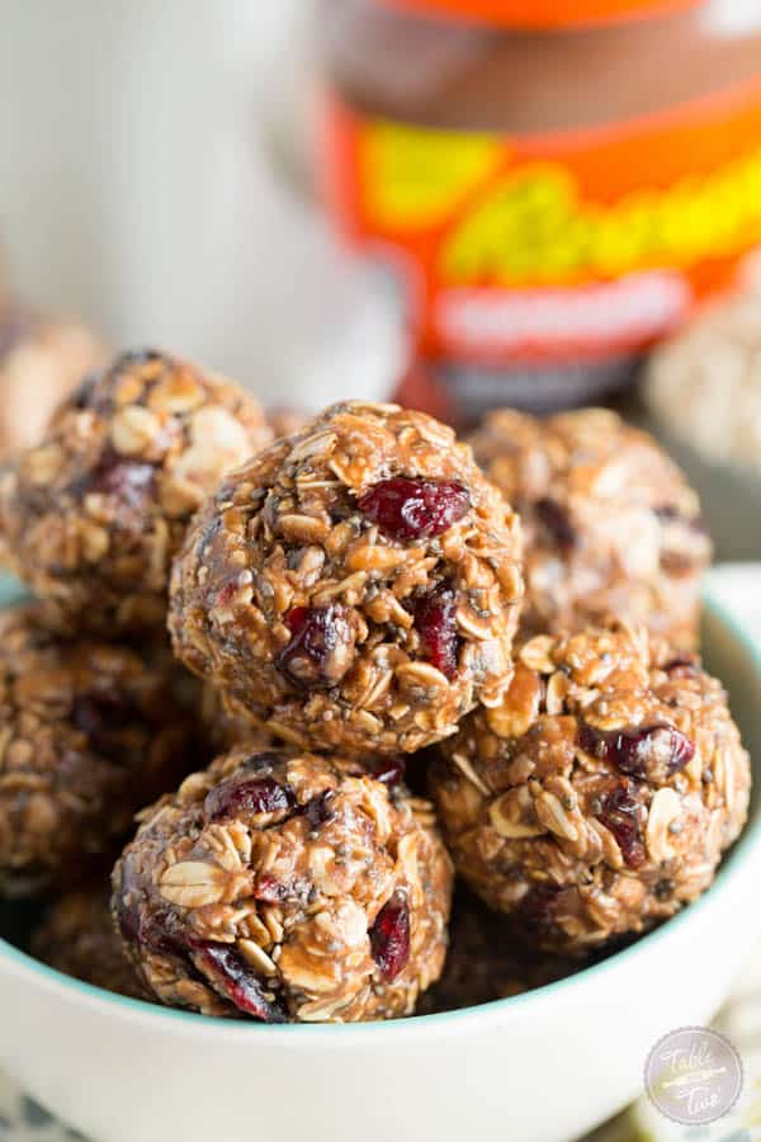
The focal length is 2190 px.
max dimension of the dried cranberry located at <639, 750> = 0.5 in
width of the oat energy ball located at <353, 583> in scene = 1.5 in
Euclidean the dried cranberry located at <639, 750>–the oat energy ball located at <353, 583> = 1.5 in
